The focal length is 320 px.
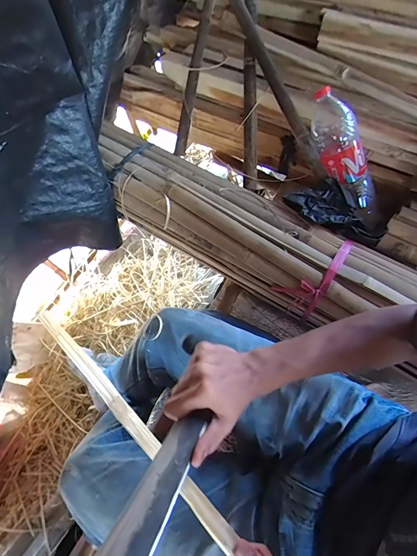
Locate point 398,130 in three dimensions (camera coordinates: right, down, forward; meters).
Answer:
(0.403, -0.312, 0.676)

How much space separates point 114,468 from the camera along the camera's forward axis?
19.57 inches

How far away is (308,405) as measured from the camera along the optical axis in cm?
47.9

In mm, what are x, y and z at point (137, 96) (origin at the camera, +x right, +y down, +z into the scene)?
(-193, -495, 871)

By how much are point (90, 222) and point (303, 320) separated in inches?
20.42

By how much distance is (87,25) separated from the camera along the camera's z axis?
514mm

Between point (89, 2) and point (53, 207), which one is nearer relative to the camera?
point (89, 2)

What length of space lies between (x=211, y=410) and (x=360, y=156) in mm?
595

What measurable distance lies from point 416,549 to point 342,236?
1.605 feet

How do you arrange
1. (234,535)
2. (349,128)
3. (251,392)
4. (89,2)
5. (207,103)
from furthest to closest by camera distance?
(207,103), (349,128), (89,2), (251,392), (234,535)

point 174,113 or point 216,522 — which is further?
point 174,113

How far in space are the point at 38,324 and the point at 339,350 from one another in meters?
0.955

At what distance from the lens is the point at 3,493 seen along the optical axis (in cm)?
93.2

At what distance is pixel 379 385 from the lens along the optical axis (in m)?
0.616

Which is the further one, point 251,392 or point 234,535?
point 251,392

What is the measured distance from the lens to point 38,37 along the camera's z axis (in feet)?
1.476

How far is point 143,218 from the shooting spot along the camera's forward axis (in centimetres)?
71.3

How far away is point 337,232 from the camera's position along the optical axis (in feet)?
2.114

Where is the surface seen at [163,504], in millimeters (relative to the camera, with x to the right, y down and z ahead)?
(-40, 205, 288)

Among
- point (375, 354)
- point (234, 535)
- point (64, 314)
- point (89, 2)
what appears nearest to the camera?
point (234, 535)

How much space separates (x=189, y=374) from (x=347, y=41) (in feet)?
2.534

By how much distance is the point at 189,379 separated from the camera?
0.377 metres

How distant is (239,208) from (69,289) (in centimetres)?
77.6
